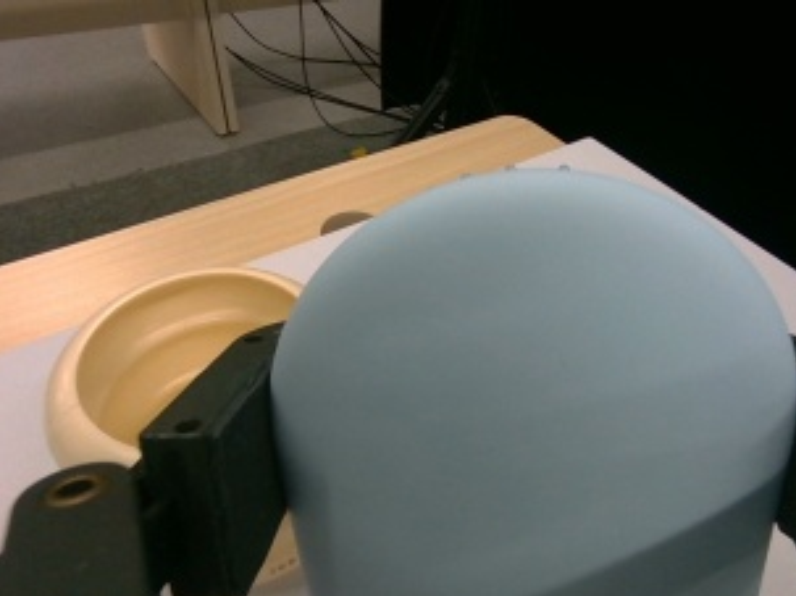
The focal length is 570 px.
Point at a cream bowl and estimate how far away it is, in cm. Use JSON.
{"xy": [143, 355], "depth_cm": 22.8}
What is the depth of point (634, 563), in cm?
7.4
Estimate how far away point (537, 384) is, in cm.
7.1
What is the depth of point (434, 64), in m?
1.471
